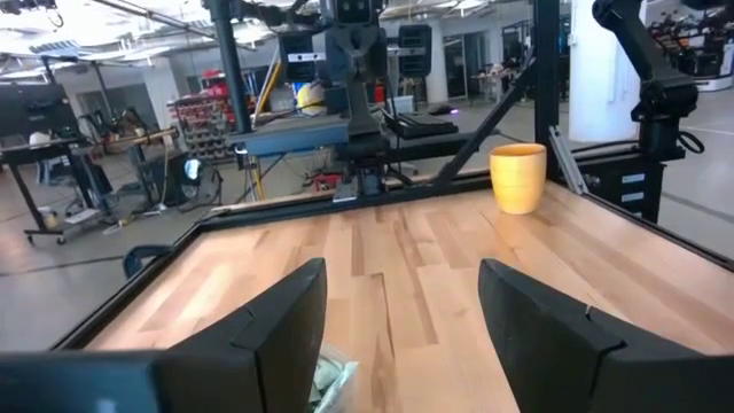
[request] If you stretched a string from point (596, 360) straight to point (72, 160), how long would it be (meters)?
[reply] roughly 4.16 m
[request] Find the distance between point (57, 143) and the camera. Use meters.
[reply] roughly 3.12 m
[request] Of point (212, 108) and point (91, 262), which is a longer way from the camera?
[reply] point (212, 108)
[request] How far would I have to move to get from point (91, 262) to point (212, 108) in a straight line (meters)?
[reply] roughly 1.75 m
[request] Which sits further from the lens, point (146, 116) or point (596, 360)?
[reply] point (146, 116)
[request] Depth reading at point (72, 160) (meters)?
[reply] roughly 3.23 m
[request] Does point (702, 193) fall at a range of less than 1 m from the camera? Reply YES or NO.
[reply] NO
